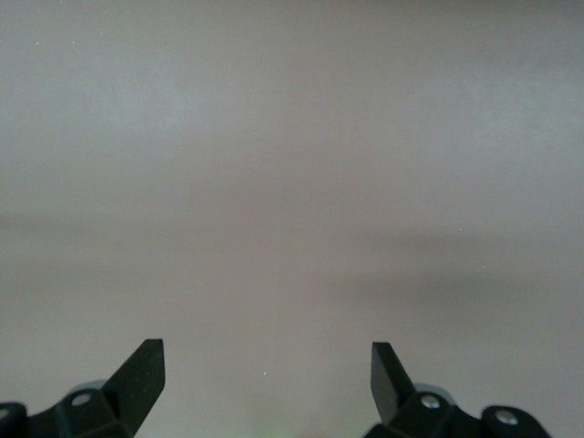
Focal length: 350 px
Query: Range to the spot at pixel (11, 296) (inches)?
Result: I'd say 24 inches.
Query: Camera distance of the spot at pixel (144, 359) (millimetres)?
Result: Approximately 131 millimetres.
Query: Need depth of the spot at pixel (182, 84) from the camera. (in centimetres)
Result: It's 54 centimetres away.
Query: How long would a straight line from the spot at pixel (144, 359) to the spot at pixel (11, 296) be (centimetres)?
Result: approx 65 centimetres
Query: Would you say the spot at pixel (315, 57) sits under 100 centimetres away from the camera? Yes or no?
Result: Yes.
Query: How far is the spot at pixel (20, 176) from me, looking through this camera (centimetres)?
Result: Maybe 57 centimetres.
